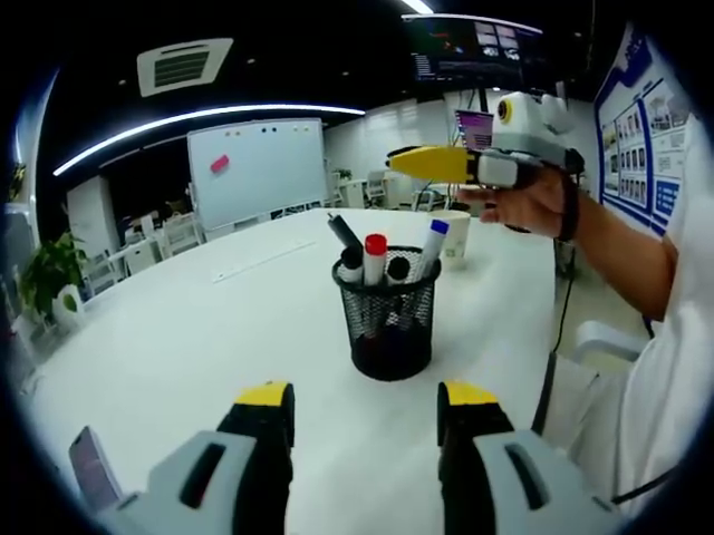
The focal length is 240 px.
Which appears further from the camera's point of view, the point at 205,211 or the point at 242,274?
the point at 205,211

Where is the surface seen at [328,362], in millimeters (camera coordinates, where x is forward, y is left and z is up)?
(226, 38, -93)

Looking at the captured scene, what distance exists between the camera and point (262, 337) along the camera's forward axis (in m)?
0.27

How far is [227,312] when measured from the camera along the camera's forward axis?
335mm

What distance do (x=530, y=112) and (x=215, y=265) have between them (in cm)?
73.3

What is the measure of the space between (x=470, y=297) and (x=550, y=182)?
191 millimetres

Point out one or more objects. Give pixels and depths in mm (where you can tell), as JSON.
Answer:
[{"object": "paper cup", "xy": [456, 240], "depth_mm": 355}, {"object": "black wire-mesh cylindrical pen holder", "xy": [389, 323]}, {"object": "smooth white tabletop", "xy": [201, 323], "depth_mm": 308}]

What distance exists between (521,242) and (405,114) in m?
5.23

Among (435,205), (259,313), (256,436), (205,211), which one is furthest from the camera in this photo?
(435,205)

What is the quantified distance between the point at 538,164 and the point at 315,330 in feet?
0.98

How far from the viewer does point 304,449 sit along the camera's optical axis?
0.443ft

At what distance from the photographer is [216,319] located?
1.046ft

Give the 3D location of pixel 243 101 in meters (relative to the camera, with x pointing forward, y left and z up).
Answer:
(2.945, 2.181, 3.028)

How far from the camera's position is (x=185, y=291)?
1.427 ft

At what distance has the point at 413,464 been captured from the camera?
0.12 meters

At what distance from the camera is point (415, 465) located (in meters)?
0.12

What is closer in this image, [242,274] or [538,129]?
[538,129]

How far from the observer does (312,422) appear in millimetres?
159
